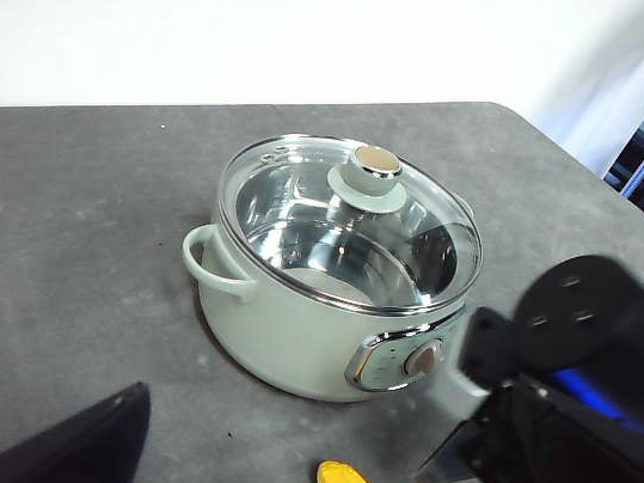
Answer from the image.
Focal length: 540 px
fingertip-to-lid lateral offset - Right by 2.1 inches
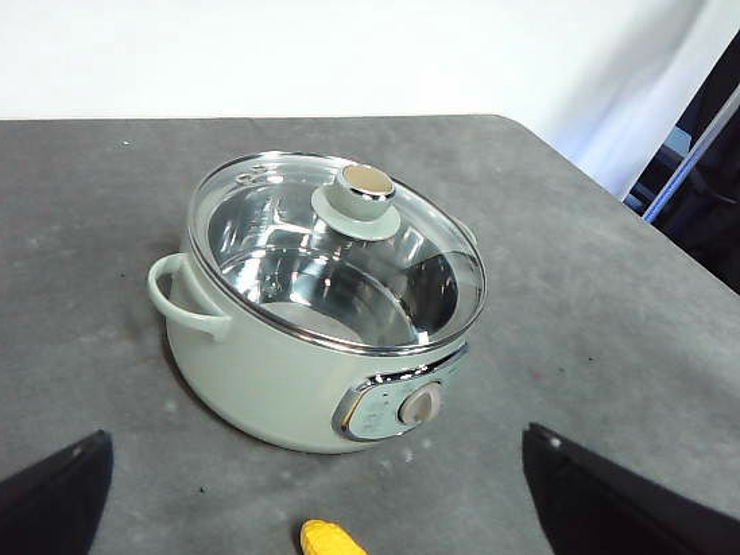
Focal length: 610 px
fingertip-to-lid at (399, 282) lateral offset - Right by 2.9 inches
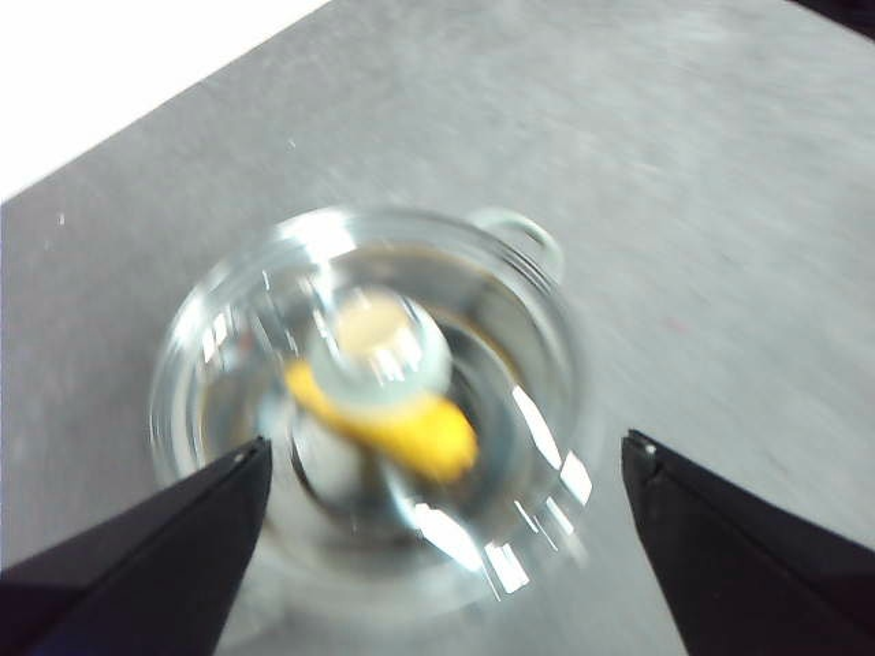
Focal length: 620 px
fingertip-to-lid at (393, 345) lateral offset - Left by 1.0 inches
